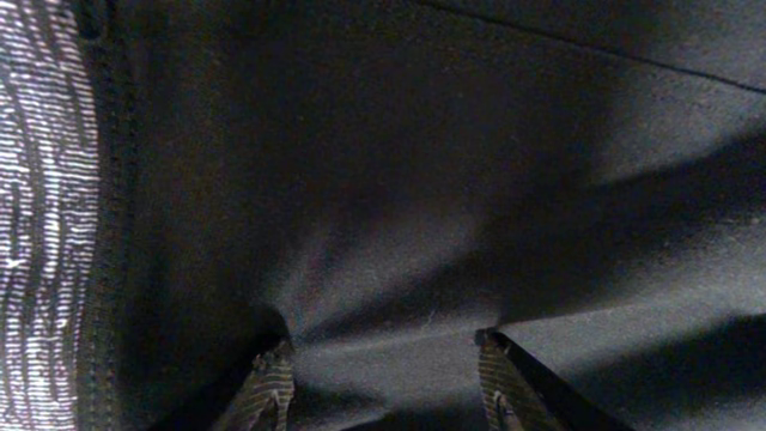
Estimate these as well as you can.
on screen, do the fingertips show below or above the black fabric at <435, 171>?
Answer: Below
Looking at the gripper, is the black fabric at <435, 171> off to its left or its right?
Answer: Right
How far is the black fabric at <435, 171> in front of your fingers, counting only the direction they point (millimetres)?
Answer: 8 millimetres
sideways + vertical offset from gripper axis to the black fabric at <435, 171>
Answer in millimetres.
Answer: Right by 11 millimetres, up by 44 millimetres
